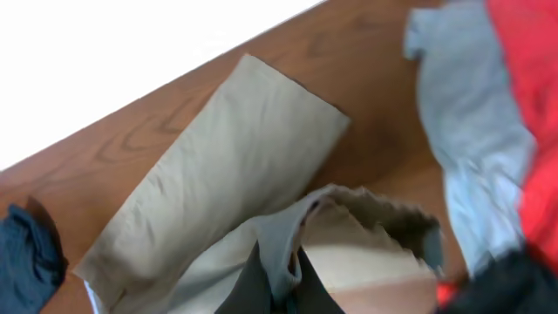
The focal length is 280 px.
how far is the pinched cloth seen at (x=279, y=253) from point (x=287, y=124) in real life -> approximately 39.4 cm
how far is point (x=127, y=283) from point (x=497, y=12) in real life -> approximately 70.6 cm
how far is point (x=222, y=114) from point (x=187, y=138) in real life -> approximately 8.8 cm
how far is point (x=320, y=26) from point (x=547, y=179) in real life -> approximately 37.4 cm
